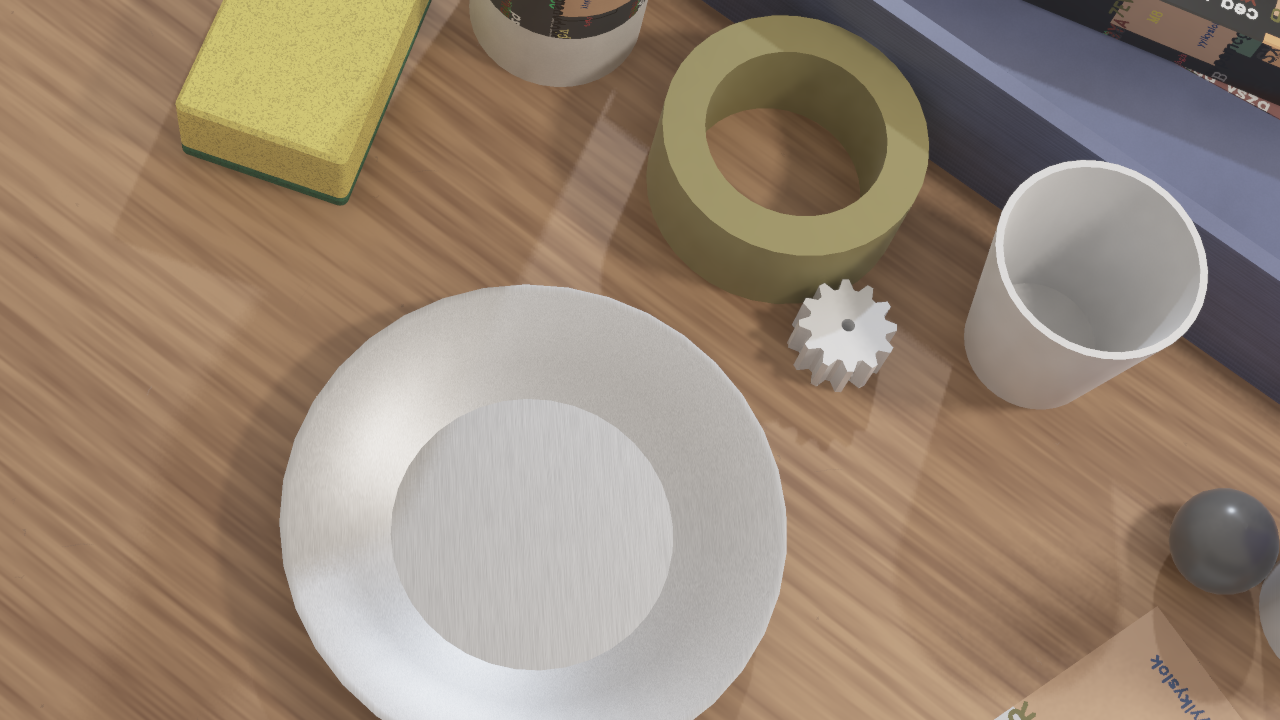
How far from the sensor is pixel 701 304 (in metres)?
0.849

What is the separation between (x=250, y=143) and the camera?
0.816 m

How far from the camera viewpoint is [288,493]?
30.36 inches

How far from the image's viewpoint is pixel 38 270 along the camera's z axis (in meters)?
0.815

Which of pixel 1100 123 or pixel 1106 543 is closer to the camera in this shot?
pixel 1106 543

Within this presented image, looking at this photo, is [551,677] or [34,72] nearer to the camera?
[551,677]

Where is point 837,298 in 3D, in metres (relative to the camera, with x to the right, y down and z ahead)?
(0.081, -0.025, 0.833)

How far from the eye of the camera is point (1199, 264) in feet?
2.586

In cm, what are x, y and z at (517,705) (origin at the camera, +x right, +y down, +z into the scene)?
(-4.6, 13.0, 76.5)

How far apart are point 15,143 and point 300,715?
0.267 m

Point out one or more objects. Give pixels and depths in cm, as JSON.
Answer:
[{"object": "cup", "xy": [1082, 283], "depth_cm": 85.8}, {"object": "ball", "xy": [1224, 541], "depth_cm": 79.7}]

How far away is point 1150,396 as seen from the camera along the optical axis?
0.862 meters

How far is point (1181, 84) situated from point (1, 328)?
523 millimetres

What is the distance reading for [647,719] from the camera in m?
0.761

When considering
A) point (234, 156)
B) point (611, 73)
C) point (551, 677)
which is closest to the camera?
point (551, 677)

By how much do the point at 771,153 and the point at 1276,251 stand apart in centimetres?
22.7

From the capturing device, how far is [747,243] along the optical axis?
2.657 feet

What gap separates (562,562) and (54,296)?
229 millimetres
